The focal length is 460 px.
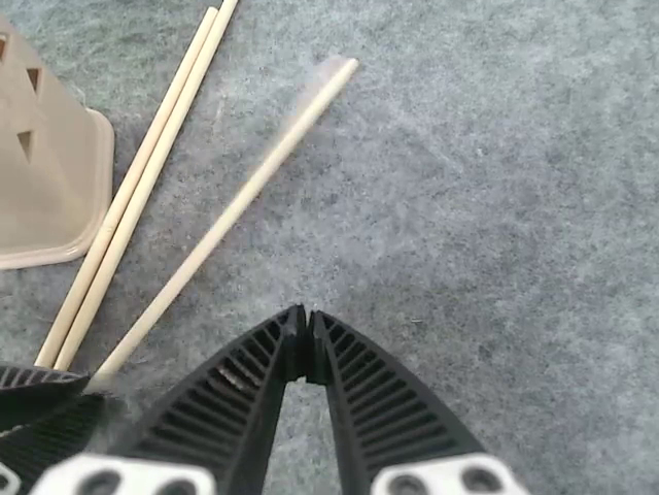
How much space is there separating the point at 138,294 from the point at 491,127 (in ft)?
0.513

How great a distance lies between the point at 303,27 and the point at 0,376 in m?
0.189

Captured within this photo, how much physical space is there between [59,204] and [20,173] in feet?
0.075

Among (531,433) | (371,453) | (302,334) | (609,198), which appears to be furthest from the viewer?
(609,198)

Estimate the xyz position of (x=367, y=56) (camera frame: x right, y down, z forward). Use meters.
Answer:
(0.013, -0.087, 0.212)

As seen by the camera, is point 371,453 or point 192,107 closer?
point 371,453

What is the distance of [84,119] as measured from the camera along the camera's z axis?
0.636 feet

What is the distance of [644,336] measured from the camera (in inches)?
6.14

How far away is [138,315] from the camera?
17.9 cm

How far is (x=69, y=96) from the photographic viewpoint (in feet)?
0.605

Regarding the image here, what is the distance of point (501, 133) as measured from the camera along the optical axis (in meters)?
0.189

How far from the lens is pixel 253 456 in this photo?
90 mm

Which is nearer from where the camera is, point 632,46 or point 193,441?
point 193,441

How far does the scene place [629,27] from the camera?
0.202 m

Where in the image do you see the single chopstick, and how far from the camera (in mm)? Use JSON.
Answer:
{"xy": [238, 206], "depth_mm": 191}

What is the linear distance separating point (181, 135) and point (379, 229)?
0.100 meters

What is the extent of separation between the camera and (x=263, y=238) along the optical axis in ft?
0.605

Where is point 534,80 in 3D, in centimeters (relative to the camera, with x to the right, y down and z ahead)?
(8.3, -7.0, 19.7)
